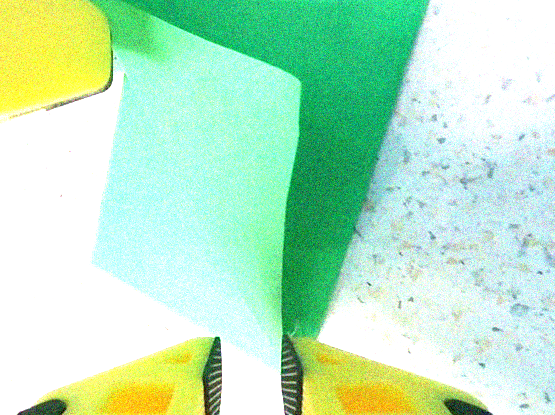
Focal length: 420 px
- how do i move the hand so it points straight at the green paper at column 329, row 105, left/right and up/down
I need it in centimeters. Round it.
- 2 cm to the right, 5 cm up
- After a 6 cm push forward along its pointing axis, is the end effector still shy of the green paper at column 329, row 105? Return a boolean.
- False
